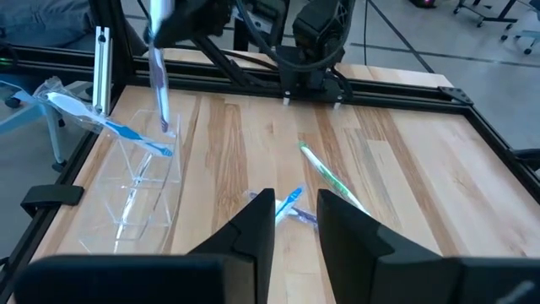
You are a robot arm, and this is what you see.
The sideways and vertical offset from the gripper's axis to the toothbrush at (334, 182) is 88 millimeters to the right and 134 millimeters down.
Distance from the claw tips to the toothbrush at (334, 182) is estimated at 324 millimeters.
